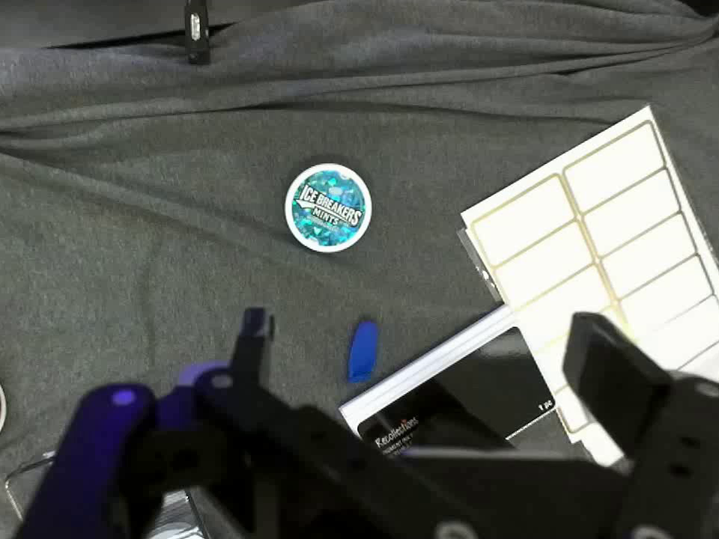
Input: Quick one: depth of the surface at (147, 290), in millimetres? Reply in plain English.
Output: The surface at (147, 290) has a depth from the camera of 466 mm.
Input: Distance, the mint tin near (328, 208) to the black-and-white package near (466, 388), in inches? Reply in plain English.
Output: From the mint tin near (328, 208) to the black-and-white package near (466, 388) it is 8.6 in.
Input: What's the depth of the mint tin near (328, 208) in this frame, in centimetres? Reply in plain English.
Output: The mint tin near (328, 208) lies at roughly 47.7 cm from the camera.
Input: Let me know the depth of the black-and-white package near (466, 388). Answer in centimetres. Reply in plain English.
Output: From the viewpoint of this photo, the black-and-white package near (466, 388) is 53.4 cm away.
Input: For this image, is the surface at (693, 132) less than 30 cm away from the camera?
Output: No.
